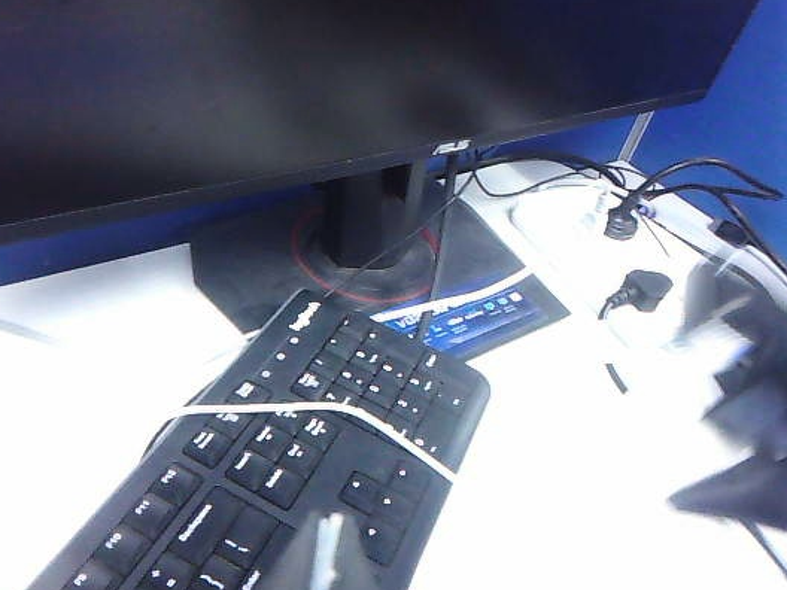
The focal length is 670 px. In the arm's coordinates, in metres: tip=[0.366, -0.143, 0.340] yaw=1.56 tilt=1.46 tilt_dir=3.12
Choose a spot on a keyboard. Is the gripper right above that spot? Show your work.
Keyboard: pixel (194, 532)
Spot straight below the gripper: below the image
Gap right in the image ≈ -0.056 m
Gap up in the image ≈ 0.130 m
Image right, in the arm's axes = (cos(yaw), sin(yaw)) = (cos(1.56), sin(1.56)) = (0.011, 1.000)
Image up, in the arm's axes = (-sin(yaw), cos(yaw)) = (-1.000, 0.011)
Move = gap right × image right + gap up × image up = -0.056 × (0.011, 1.000) + 0.130 × (-1.000, 0.011) = (-0.131, -0.055) m
Target = tip + move = (0.366, -0.143) + (-0.131, -0.055) = (0.235, -0.198) m
Distance to move = √((-0.131)² + (-0.055)²) = 0.142 m
Lined up (within 0.02 m)? 0.142 ≥ 0.02, so no
